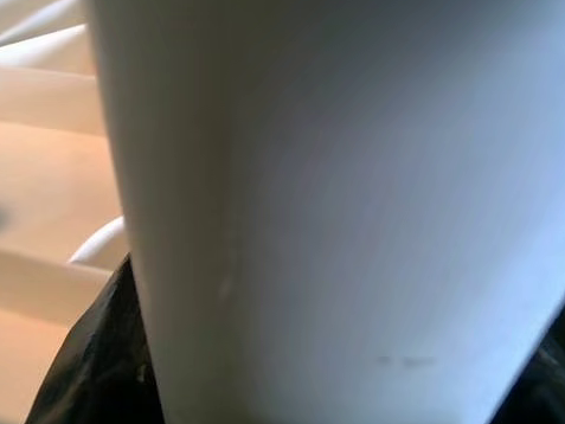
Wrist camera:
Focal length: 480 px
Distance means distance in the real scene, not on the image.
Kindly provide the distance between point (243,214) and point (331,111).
0.6 inches
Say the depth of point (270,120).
1.8 inches
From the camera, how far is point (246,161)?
1.8 inches
